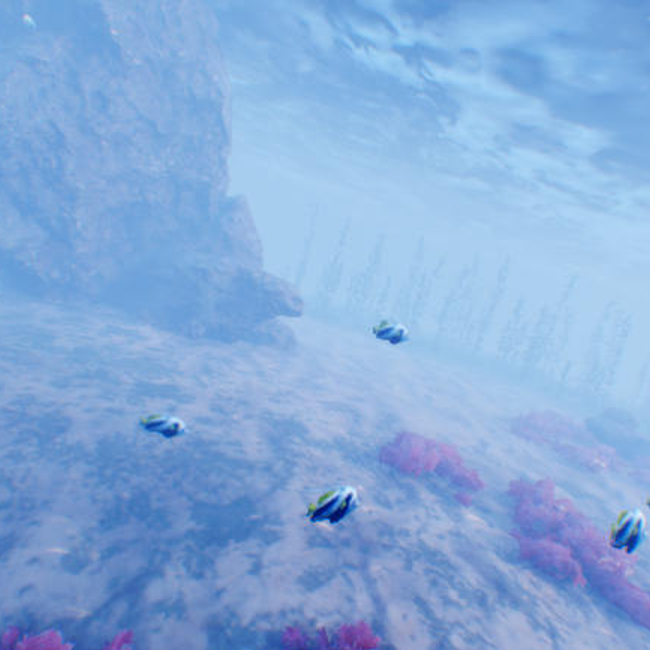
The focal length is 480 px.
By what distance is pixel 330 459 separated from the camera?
35.6 ft

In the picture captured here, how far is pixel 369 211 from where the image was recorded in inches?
2793

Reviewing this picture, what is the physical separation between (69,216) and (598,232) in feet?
120

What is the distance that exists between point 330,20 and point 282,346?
12.9 meters

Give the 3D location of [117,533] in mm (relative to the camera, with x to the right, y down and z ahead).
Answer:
(-3046, 3132, 7281)

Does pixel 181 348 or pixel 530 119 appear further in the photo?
pixel 530 119

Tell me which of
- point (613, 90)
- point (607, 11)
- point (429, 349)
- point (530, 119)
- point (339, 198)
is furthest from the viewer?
point (339, 198)

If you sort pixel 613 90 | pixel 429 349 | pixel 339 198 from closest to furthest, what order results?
1. pixel 613 90
2. pixel 429 349
3. pixel 339 198

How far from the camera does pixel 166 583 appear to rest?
6529 mm

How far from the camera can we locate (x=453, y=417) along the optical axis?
17.8m

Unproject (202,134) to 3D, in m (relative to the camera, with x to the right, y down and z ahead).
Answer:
(-4.91, -7.82, 20.72)

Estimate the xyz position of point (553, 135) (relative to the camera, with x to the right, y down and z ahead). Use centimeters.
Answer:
(1059, -866, 2164)

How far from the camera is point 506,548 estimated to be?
8.83 m

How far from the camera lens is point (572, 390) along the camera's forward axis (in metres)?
34.2

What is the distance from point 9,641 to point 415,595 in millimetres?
5012

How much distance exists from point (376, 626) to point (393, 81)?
2188 cm

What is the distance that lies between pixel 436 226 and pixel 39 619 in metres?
63.0

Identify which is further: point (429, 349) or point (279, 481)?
point (429, 349)

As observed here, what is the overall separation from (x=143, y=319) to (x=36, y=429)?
10.0m

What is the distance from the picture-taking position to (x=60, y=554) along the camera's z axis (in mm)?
6764

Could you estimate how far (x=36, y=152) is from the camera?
16697 millimetres

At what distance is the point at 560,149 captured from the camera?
22893mm
